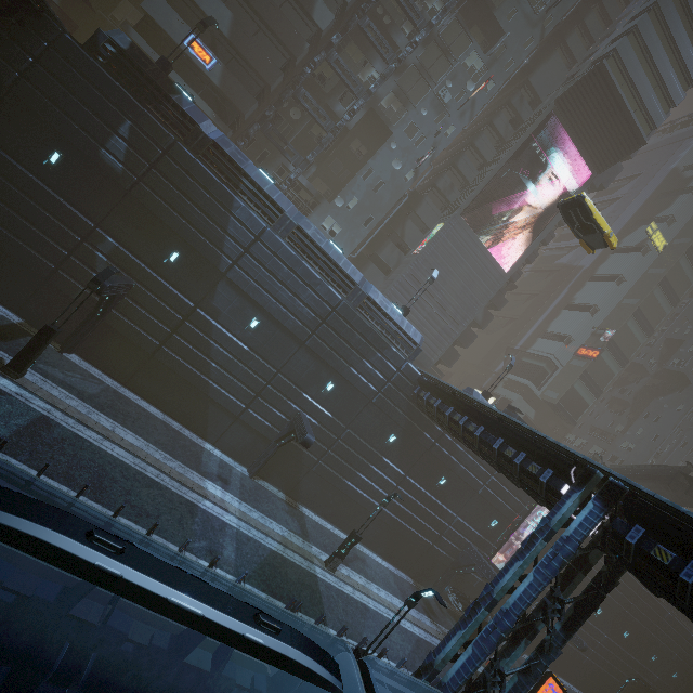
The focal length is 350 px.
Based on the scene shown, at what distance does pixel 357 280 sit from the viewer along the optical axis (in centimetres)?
2195

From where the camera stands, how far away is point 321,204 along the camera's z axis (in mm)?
32062

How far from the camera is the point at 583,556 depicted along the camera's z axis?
12664 mm

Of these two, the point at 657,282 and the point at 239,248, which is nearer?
the point at 239,248

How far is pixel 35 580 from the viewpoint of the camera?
8.59 metres

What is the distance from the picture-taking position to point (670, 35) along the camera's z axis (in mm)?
33188

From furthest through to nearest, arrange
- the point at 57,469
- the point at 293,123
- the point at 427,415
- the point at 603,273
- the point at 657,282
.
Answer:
the point at 603,273
the point at 657,282
the point at 293,123
the point at 427,415
the point at 57,469

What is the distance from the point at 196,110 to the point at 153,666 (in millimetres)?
22310

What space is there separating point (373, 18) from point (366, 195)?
14968 millimetres

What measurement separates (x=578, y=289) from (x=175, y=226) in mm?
59786

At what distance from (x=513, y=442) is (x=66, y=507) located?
16.2m

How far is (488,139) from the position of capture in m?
37.1

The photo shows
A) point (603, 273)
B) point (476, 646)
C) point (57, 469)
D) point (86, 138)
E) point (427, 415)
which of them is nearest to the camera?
point (476, 646)

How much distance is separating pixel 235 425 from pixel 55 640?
16.4 meters

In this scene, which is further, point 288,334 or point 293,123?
point 293,123

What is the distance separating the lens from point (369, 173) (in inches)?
1292

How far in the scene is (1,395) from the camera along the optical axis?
12.5 m

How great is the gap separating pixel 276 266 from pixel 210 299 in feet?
13.6

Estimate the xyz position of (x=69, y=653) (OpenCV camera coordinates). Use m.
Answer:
(-4.08, 4.53, 5.11)

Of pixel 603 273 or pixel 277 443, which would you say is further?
pixel 603 273

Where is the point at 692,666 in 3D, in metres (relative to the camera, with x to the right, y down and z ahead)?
(39.13, 36.19, 39.19)

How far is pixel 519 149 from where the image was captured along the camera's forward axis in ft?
171

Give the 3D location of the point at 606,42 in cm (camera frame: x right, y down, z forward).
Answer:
(2602, -3035, 3462)
